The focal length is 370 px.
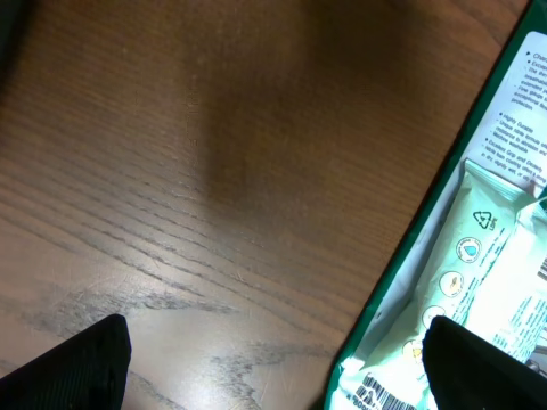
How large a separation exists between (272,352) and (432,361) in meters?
0.134

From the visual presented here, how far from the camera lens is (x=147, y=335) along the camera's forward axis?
0.661 ft

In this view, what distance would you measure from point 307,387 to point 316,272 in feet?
0.229

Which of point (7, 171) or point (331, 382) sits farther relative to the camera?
point (331, 382)

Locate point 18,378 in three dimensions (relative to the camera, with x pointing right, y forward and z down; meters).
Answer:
(-0.043, 0.062, 0.030)

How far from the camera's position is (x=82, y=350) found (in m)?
0.075

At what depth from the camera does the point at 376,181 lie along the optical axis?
0.669 ft

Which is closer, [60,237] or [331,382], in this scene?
[60,237]

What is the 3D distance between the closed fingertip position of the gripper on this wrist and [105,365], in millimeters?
40

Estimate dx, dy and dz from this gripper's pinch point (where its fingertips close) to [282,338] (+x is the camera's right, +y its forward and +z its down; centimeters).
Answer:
(0.6, 11.5, 4.2)

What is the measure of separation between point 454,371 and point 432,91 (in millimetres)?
163

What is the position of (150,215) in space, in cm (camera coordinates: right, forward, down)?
(-6.4, 19.4, 0.6)

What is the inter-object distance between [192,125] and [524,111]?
0.176 m

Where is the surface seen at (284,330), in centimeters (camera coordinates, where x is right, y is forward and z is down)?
(0.6, 20.9, 7.1)

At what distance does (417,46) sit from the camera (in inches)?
7.77

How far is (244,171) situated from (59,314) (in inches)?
4.89

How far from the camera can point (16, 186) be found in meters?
0.185

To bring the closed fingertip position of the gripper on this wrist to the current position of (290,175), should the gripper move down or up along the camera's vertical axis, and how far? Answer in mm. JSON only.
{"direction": "up", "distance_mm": 49}

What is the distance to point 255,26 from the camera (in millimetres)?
188

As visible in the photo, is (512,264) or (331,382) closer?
(512,264)

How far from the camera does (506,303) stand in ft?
0.608

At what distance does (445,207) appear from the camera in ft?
0.648

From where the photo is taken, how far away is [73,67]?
0.181 meters

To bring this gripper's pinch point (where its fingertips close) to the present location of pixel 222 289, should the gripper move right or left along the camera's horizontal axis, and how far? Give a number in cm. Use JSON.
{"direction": "left", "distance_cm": 2.7}

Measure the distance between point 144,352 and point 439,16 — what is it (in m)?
0.243
